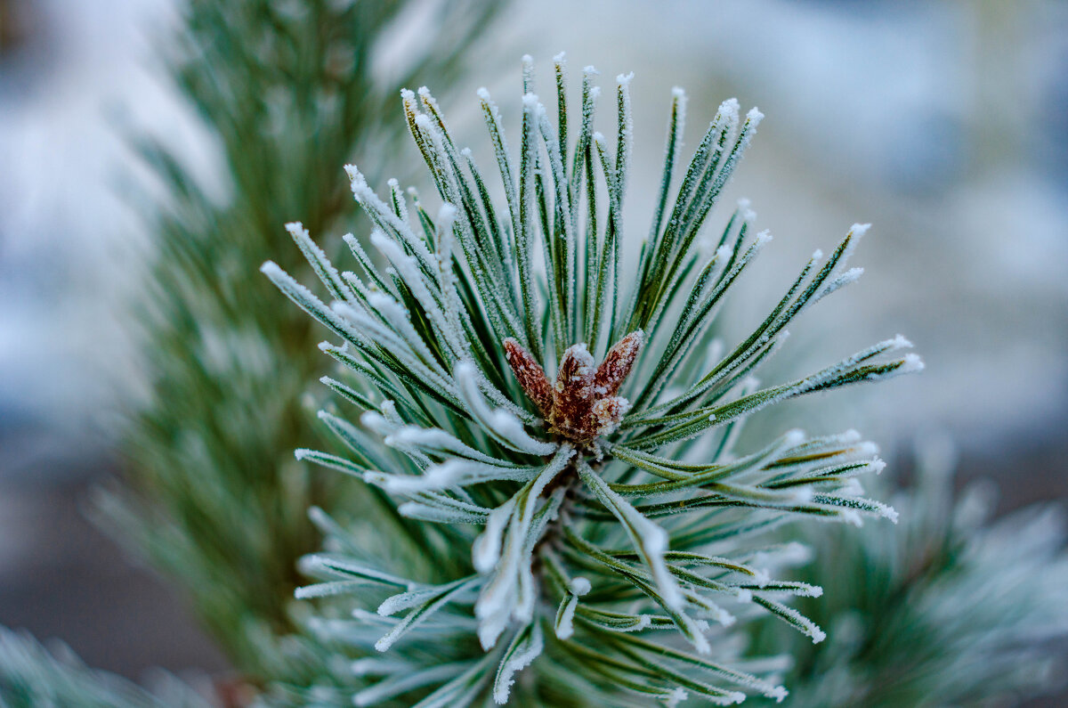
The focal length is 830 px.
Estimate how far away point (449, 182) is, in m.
0.105
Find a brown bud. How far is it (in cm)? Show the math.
Pixel: (575, 393)
Edge pixels: (572, 437), (577, 345)
Size in the image = sqrt((577 - 572)^2 + (437 - 345)^2) = 92 px
Physical size: about 1.3 cm
Depth = focal length * physical size / size in the image = 830 * 1.3 / 92 = 11.7 cm
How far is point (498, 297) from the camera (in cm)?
11.5
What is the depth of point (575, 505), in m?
0.129
